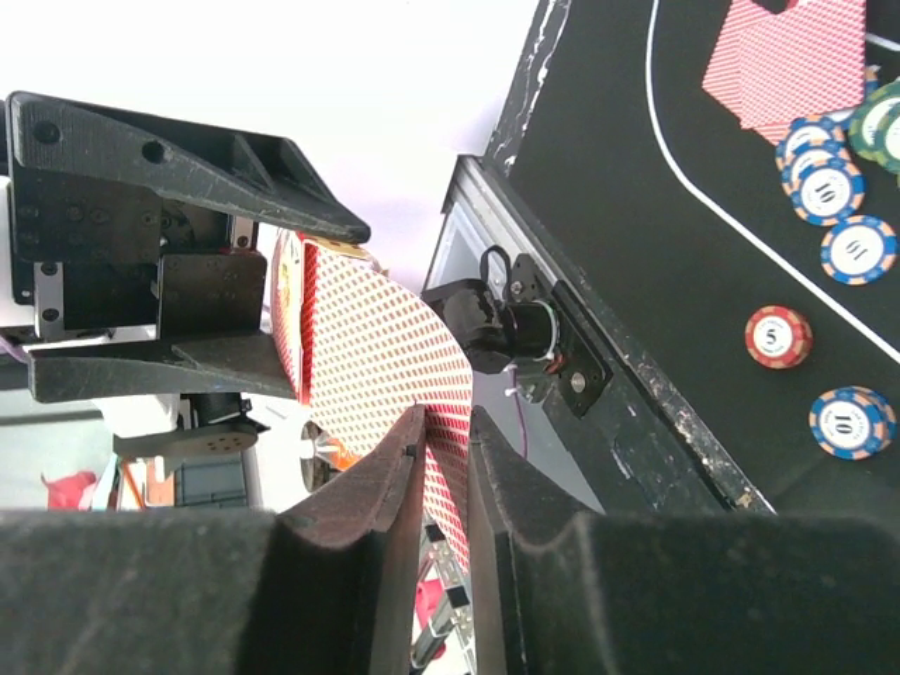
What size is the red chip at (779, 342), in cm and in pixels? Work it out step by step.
Real size ≈ 4.1 cm
Edge pixels: (779, 305), (779, 369)
Size in pixels = 369 − 305 = 64 px
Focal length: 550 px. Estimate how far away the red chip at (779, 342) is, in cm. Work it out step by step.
Distance from the camera = focal length × real size / size in pixels = 550 × 4.1 / 64 = 35.2 cm
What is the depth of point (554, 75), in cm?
57.7
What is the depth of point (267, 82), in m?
0.62
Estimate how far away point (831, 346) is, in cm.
33.7
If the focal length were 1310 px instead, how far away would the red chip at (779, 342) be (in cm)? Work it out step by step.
Distance from the camera = focal length × real size / size in pixels = 1310 × 4.1 / 64 = 83.9 cm
